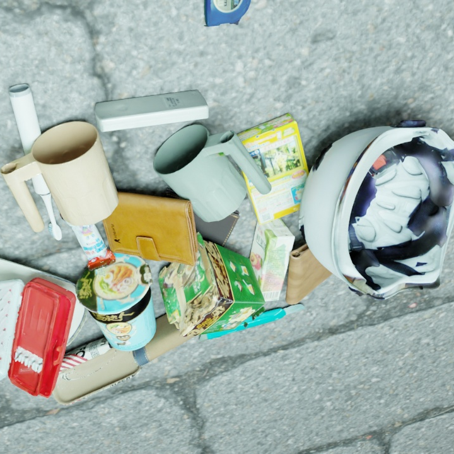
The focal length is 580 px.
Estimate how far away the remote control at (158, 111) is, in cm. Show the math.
Edges: (95, 118), (207, 103)
Actual size across the view ≈ 13.7 cm
Size in the image = √((207 − 95)² + (118 − 103)²) = 113 px
Depth = focal length × actual size ÷ size in the image = 580 × 13.7 ÷ 113 = 70.3 cm
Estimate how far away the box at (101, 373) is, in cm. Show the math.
Edges: (52, 393), (133, 357)
Actual size across the view ≈ 14.1 cm
Size in the image = √((133 − 52)² + (393 − 357)²) = 89 px
Depth = focal length × actual size ÷ size in the image = 580 × 14.1 ÷ 89 = 91.9 cm
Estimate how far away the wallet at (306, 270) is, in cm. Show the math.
Edges: (286, 302), (326, 268)
Actual size across the view ≈ 7.9 cm
Size in the image = √((326 − 286)² + (302 − 268)²) = 52 px
Depth = focal length × actual size ÷ size in the image = 580 × 7.9 ÷ 52 = 88.1 cm
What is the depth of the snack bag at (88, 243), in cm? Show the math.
Edges: (69, 222), (90, 269)
Actual size across the view ≈ 7.2 cm
Size in the image = √((90 − 69)² + (269 − 222)²) = 51 px
Depth = focal length × actual size ÷ size in the image = 580 × 7.2 ÷ 51 = 81.9 cm
